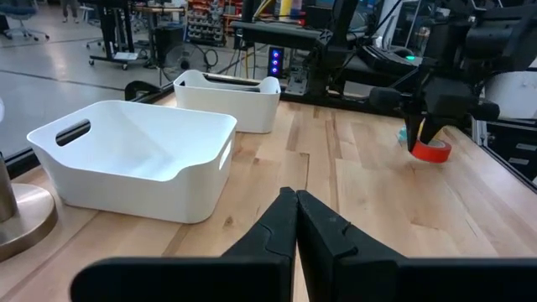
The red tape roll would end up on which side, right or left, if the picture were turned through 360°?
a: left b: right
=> b: right
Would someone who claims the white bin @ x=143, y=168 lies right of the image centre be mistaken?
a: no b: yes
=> b: yes
